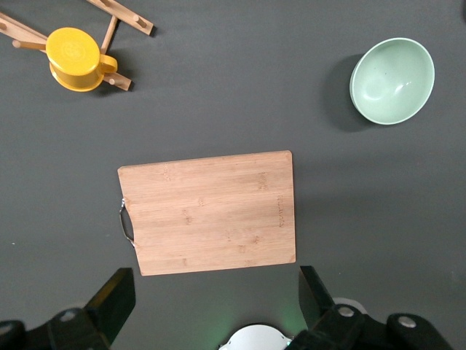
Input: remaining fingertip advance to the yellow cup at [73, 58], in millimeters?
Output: 242
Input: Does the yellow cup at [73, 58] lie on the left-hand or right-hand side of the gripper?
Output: left
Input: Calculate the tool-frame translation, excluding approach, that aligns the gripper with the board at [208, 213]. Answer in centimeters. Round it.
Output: 4 left, 4 down
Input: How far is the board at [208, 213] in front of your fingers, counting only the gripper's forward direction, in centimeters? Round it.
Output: 39
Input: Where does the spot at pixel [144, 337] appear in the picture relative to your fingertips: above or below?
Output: below
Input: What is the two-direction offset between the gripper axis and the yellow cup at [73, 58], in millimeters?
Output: 214 left, 207 up
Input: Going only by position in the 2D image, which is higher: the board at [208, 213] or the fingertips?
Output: the board at [208, 213]
